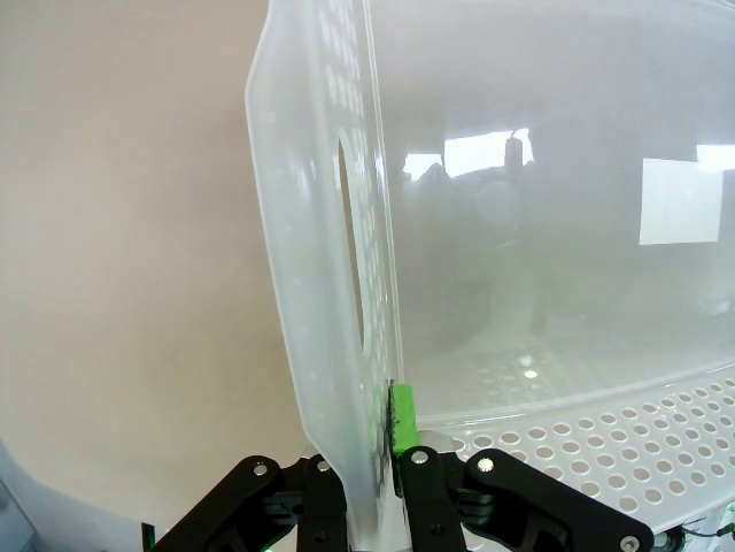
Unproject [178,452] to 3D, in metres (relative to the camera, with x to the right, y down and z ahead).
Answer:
(-0.124, 0.112, 0.240)

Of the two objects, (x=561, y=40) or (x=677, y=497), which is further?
(x=561, y=40)

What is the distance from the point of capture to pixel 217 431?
0.743ft

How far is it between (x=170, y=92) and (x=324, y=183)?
13.4 cm

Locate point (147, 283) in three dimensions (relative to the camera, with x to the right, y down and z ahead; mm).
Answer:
(-114, 1, 196)

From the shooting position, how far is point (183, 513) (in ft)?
0.88

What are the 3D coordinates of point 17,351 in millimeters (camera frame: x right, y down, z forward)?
(-271, 54, 238)

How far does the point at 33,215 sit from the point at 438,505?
0.850 ft

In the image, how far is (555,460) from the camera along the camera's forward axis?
17.4cm

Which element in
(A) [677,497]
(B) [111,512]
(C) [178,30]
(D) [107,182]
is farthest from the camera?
(B) [111,512]

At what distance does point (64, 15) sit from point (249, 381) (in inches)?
8.99

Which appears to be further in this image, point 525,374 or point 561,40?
point 525,374

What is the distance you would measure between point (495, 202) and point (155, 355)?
0.643 ft

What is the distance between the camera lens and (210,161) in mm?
169

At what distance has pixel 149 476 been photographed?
0.26 m

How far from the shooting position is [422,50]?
155 millimetres

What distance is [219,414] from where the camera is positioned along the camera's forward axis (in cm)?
22.1

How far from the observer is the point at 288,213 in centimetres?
7.2

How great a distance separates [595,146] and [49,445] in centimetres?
45.7

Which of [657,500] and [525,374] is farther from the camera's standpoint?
[525,374]

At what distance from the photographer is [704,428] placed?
6.25 inches

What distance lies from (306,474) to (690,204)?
0.731 ft

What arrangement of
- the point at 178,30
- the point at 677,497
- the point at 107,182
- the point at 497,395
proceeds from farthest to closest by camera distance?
1. the point at 497,395
2. the point at 107,182
3. the point at 178,30
4. the point at 677,497
